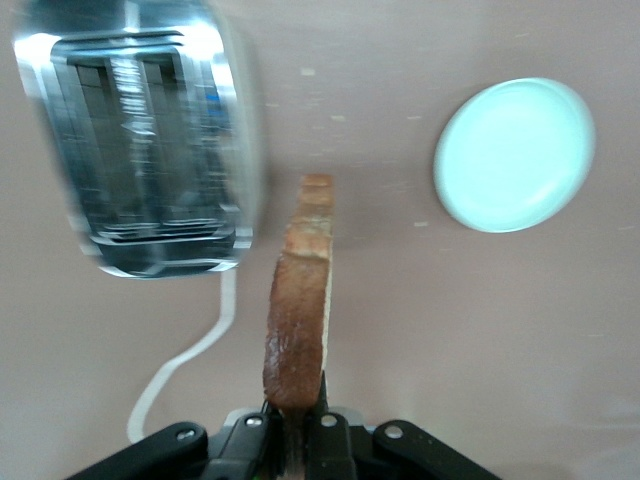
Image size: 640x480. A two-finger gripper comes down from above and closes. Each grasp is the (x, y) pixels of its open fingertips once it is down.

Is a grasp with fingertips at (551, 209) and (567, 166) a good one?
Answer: No

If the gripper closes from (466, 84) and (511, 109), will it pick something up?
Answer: No

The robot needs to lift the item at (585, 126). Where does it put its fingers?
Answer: [[472, 235], [491, 198]]

